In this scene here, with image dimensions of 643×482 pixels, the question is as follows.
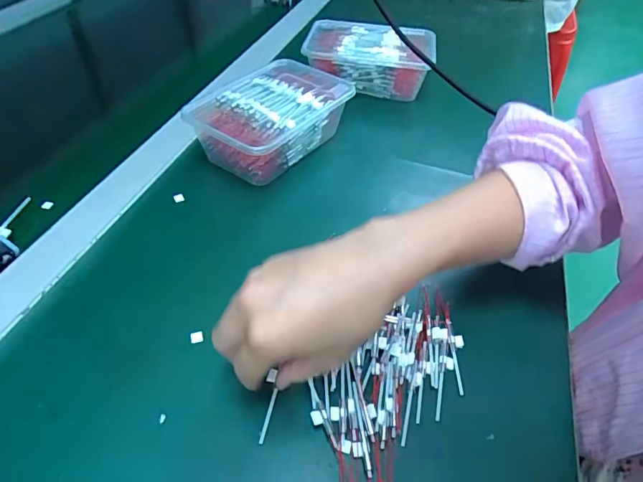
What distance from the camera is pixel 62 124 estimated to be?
1.35 metres

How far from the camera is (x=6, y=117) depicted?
4.162ft

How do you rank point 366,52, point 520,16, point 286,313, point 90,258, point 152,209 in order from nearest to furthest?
point 286,313
point 90,258
point 152,209
point 366,52
point 520,16

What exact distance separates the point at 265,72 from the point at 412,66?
0.18 meters

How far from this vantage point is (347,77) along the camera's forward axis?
1.831 feet

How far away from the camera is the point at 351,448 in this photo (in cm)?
27.2

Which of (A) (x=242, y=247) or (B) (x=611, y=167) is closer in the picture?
(B) (x=611, y=167)

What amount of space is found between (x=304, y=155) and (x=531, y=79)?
56.0cm

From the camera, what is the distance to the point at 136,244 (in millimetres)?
399

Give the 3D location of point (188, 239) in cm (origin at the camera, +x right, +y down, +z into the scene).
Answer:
(-13.0, -0.1, 42.4)

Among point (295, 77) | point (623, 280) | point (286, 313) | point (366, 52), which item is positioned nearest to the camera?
point (286, 313)

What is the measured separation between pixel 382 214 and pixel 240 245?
0.16 meters

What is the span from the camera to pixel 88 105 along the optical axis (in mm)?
1361

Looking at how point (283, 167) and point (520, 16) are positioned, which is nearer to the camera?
point (283, 167)

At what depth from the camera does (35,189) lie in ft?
4.51

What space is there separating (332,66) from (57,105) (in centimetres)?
117.0

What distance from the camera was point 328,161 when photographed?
483 mm

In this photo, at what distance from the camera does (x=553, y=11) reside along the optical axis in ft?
4.50

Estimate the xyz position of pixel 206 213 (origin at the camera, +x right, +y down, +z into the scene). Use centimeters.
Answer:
(-11.6, -2.8, 43.9)

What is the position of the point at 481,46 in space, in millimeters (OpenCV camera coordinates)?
(273, -332, 744)

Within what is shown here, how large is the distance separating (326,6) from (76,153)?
988mm

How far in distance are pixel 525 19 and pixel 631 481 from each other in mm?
785

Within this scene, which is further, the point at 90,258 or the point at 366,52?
the point at 366,52
